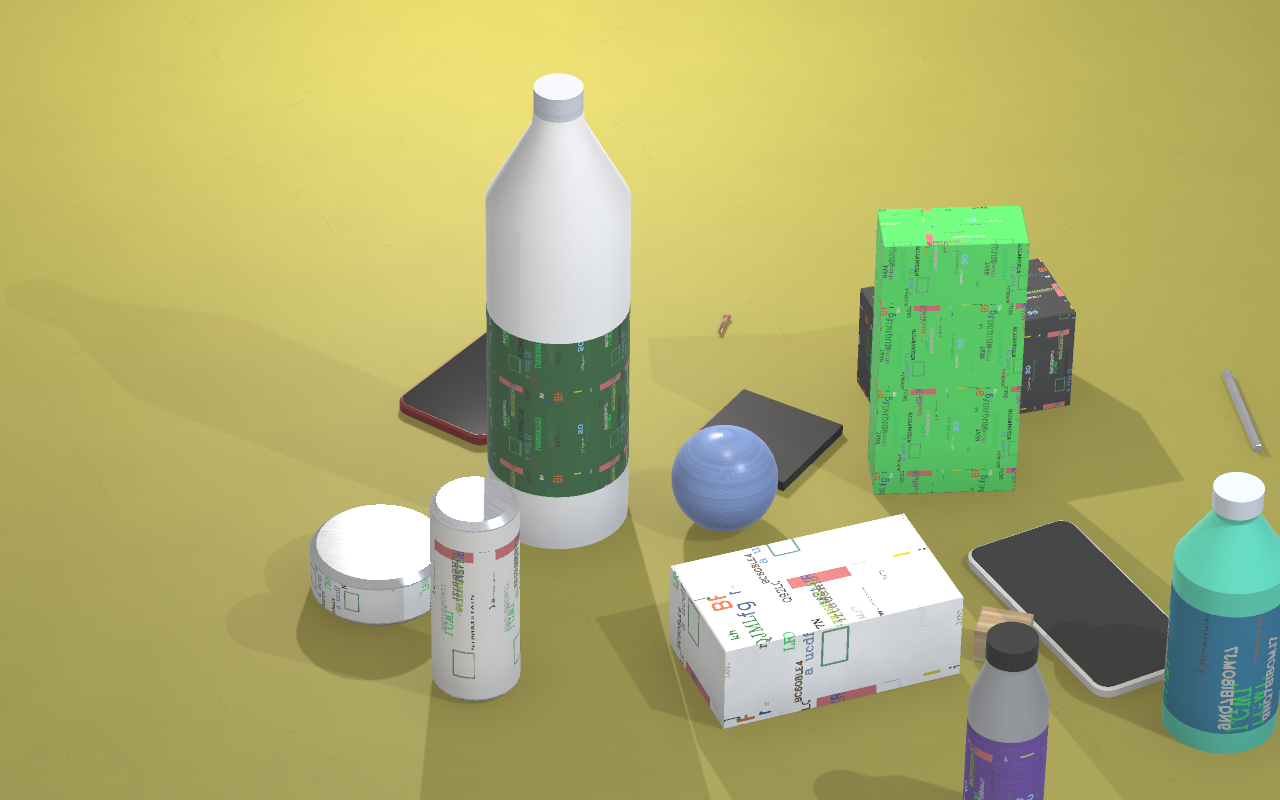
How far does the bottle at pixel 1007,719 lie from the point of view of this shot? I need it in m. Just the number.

3.18

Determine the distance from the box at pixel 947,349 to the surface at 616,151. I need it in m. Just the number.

0.46

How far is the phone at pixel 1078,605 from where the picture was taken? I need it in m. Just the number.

3.42

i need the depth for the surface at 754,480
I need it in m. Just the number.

3.46

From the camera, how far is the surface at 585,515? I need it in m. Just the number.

3.47

